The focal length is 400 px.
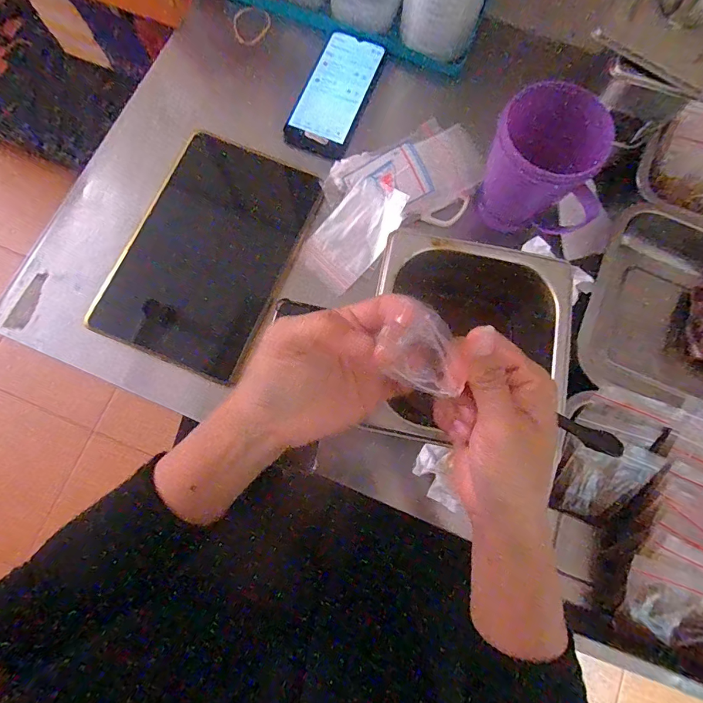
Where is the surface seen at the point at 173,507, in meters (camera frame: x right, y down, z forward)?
(-0.110, 0.097, 0.248)

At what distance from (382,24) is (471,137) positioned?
0.660 ft

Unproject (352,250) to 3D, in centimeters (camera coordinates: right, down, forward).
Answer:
(0.1, -11.1, 44.3)

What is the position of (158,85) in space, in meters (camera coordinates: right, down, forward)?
(-0.229, -0.316, 0.477)

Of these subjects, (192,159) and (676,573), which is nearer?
(676,573)

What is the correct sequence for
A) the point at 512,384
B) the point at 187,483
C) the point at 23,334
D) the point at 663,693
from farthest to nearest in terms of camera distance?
1. the point at 663,693
2. the point at 23,334
3. the point at 187,483
4. the point at 512,384

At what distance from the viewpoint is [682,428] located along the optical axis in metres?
0.365

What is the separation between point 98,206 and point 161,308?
0.136 m

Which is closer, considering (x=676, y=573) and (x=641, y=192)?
(x=676, y=573)

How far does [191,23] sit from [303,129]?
0.213m

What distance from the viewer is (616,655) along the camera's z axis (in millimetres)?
347

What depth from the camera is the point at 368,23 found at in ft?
1.692

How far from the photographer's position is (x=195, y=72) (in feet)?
1.604

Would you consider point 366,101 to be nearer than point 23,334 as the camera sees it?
No

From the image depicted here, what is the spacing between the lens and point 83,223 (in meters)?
0.455

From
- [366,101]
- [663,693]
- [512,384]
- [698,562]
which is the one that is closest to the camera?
[512,384]

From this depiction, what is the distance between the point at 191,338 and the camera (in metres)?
0.489

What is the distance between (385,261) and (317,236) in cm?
13.1

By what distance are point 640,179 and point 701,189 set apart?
6.3cm

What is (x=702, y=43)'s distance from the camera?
351mm

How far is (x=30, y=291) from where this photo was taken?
437 mm

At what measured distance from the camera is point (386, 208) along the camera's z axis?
432 mm

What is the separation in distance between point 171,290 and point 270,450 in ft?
0.998
